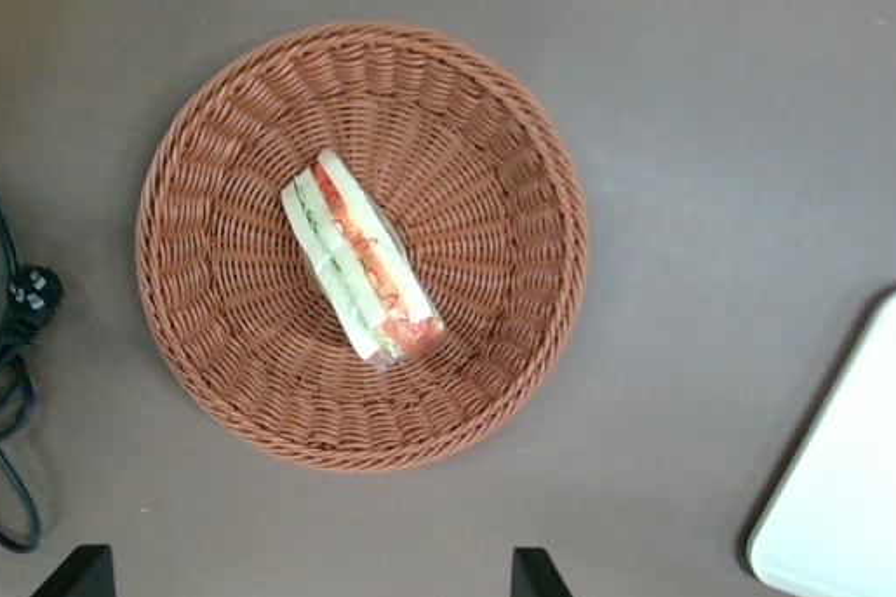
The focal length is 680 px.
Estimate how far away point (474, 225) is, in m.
0.475
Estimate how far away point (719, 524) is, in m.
0.551
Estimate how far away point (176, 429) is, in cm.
51.9
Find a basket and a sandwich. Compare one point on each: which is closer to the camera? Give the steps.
Basket: at (225, 263), depth ≈ 48.1 cm
Sandwich: at (361, 263), depth ≈ 39.7 cm
Depths: 39.7 < 48.1
Answer: sandwich
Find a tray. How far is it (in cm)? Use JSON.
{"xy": [853, 505], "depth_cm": 54.5}
